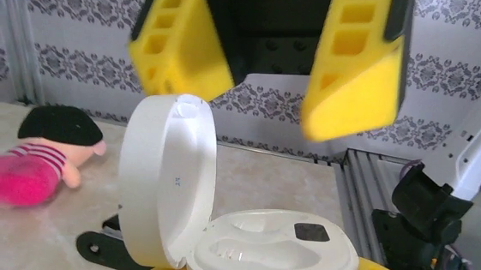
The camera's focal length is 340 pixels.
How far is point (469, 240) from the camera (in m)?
0.58
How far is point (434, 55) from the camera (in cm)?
65.7
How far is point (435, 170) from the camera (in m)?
0.42
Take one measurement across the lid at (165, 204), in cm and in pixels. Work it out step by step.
Physical size ≈ 3.7 cm
Edges: (164, 266), (169, 95)
Apparent size = √((169 - 164)² + (266 - 95)²) = 171 px
